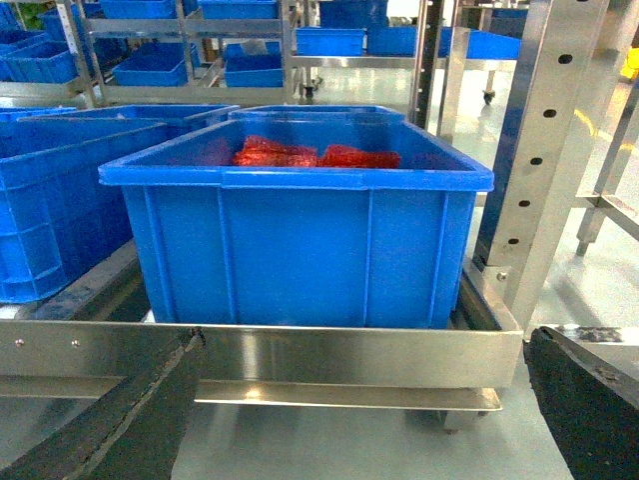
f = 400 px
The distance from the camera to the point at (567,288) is 41.7 in.
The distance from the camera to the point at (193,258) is 15.3 in.
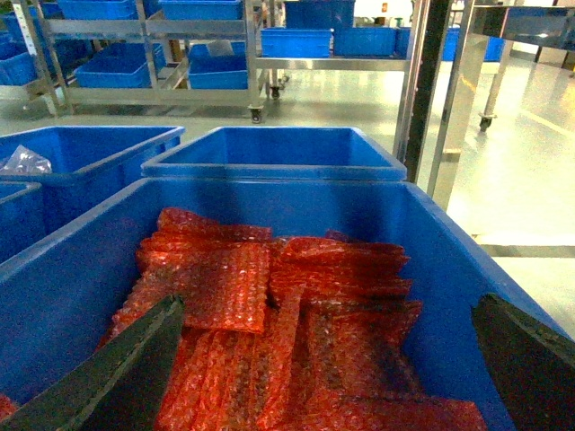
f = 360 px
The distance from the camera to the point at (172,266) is 15.2 in.
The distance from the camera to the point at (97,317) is 12.8 in.
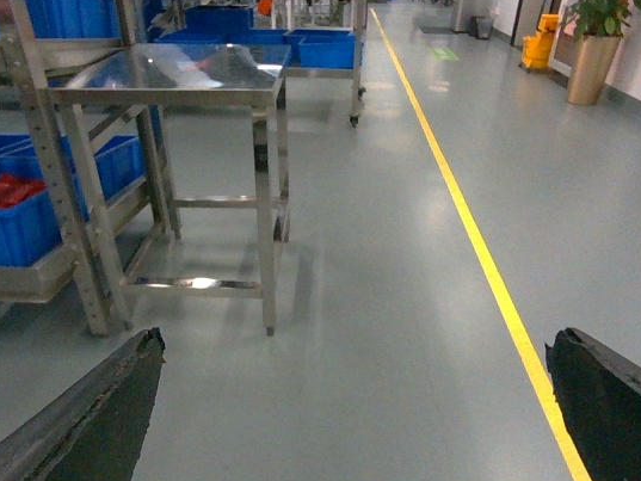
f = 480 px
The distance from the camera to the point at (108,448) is 3.0 in.
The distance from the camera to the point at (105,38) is 60.8 in.
